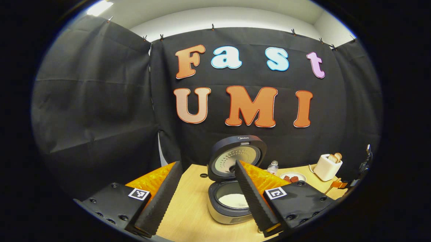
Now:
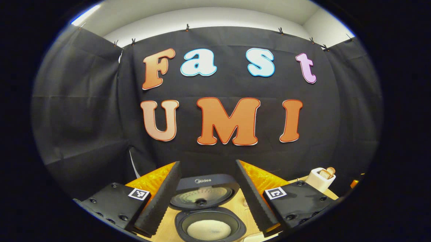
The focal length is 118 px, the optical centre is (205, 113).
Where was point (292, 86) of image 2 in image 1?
[304, 79]
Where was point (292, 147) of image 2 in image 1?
[304, 132]
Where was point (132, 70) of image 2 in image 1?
[163, 62]
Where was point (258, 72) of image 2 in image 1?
[275, 67]
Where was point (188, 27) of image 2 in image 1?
[213, 26]
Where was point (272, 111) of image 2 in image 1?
[287, 99]
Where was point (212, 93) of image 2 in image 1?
[239, 82]
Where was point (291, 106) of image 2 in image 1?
[303, 96]
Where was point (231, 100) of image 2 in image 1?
[254, 89]
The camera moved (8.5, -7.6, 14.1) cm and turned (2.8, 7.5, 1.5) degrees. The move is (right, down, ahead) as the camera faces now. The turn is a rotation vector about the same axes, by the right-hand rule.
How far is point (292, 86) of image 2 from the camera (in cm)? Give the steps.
In image 1: (304, 79)
Lens distortion: too large to triangulate
Depth by eye ≈ 59.2 cm
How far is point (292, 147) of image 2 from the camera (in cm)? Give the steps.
In image 1: (304, 132)
Lens distortion: too large to triangulate
Depth by eye ≈ 59.5 cm
